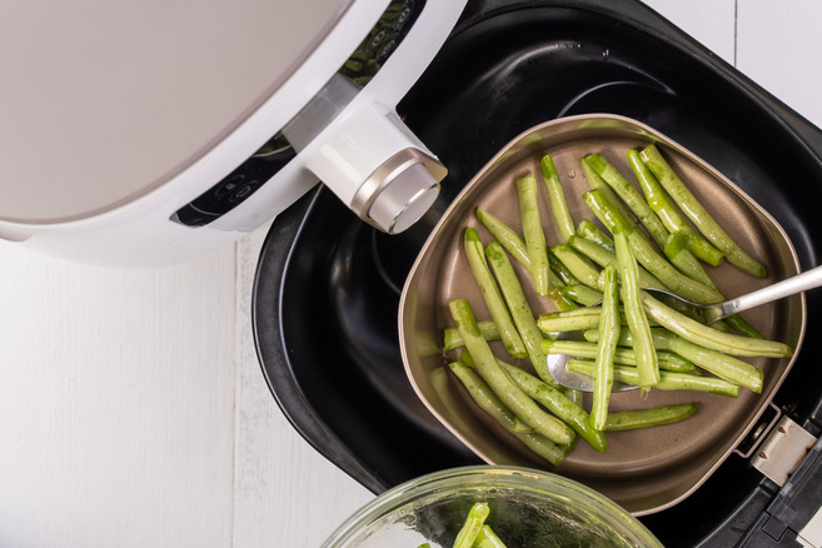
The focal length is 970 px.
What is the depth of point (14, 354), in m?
0.531
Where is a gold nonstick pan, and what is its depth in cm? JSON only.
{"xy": [628, 452], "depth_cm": 46.8}
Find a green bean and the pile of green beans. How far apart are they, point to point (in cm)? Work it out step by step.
Green bean: at (664, 379), depth ≈ 44.3 cm
Pile of green beans: at (601, 305), depth ≈ 44.8 cm
Offset across the image ≈ 4.4 cm
Depth offset = 44.8 - 44.3 = 0.5 cm
Total distance = sqrt(offset across the image^2 + depth offset^2) = sqrt(4.4^2 + 0.5^2) = 4.4 cm
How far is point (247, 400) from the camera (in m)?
0.512
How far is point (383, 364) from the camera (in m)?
0.482
